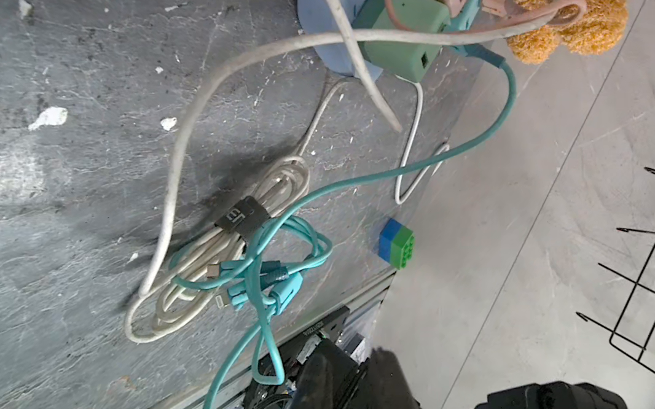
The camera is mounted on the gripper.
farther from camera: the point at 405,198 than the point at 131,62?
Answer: Yep
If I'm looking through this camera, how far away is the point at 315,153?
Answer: 33.3 centimeters
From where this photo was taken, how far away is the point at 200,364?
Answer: 34.6 centimeters
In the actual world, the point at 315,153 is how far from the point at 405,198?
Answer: 29.9 centimeters
